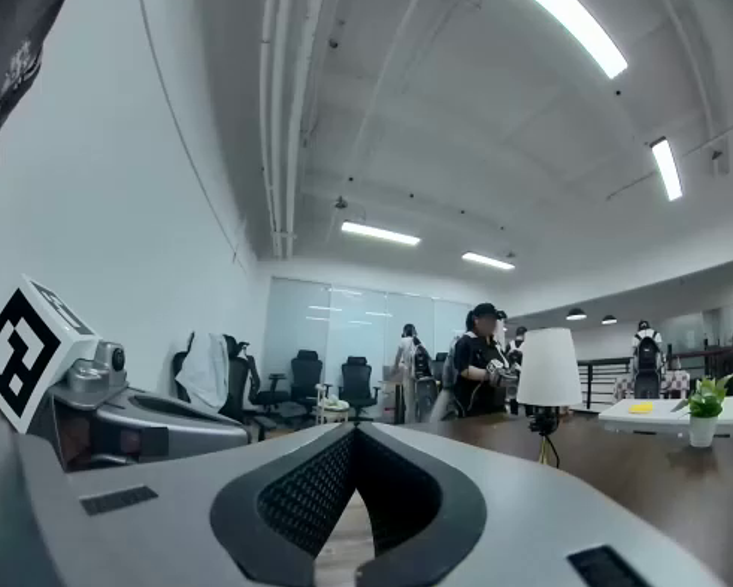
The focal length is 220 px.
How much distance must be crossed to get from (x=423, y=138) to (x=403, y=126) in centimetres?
29.9

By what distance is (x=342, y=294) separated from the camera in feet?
12.93

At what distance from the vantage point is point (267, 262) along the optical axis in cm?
367.3

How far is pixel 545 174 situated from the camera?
260.6 cm

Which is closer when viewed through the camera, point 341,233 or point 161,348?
point 161,348

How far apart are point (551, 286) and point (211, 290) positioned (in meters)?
5.86

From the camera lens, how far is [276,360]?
3.35 meters

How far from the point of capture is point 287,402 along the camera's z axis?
3173mm

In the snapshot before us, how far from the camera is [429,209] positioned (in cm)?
373.1

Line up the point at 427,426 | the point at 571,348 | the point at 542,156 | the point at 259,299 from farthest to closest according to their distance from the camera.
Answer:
the point at 259,299 → the point at 542,156 → the point at 427,426 → the point at 571,348

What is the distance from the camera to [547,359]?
1.357 feet

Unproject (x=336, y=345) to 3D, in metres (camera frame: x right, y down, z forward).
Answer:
(-0.501, 0.873, 3.681)

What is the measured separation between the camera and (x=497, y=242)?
4333 mm

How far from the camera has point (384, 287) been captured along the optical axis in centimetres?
420.0

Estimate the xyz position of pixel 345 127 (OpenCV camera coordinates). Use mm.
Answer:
(-247, -2011, 2411)

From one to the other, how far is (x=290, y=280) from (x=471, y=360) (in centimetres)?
312.7

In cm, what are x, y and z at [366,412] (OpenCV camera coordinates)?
(0.2, 192.5, 334.9)

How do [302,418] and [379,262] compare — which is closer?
[302,418]

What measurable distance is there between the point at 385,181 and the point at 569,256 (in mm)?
4083

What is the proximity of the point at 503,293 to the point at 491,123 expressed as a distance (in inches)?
163.98

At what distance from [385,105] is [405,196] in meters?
1.63

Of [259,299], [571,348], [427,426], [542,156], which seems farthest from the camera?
[259,299]

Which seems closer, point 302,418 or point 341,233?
point 302,418
